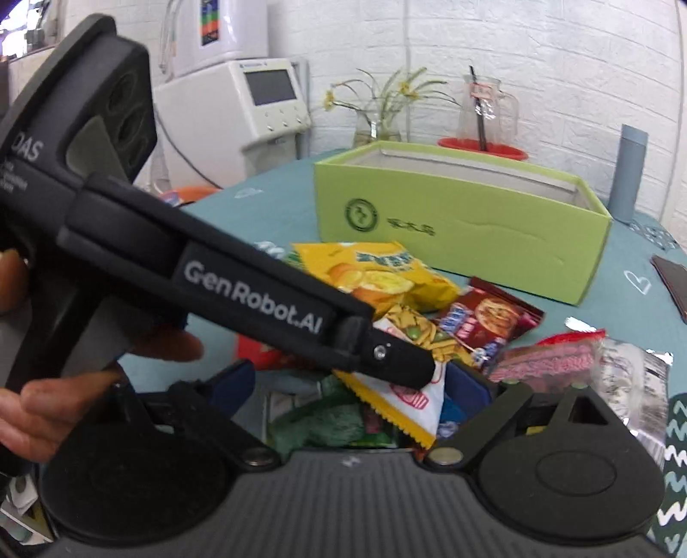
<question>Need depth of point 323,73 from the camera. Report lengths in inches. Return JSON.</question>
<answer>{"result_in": 28.8}</answer>
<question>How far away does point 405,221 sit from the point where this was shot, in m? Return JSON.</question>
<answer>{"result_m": 0.291}</answer>
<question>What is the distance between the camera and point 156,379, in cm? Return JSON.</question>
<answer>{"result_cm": 19.6}</answer>
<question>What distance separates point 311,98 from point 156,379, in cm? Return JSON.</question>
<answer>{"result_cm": 84.6}</answer>
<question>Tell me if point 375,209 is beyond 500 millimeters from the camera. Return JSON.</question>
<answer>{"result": false}</answer>
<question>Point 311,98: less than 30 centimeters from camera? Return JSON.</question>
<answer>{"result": false}</answer>
